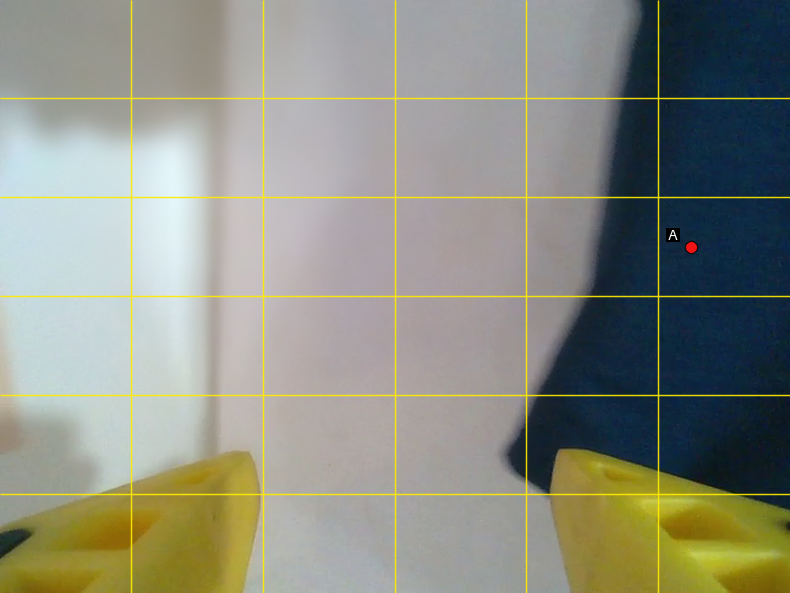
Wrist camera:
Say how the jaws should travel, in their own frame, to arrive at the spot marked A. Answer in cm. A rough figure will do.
8 centimetres to the right; 2 centimetres up; 6 centimetres forward
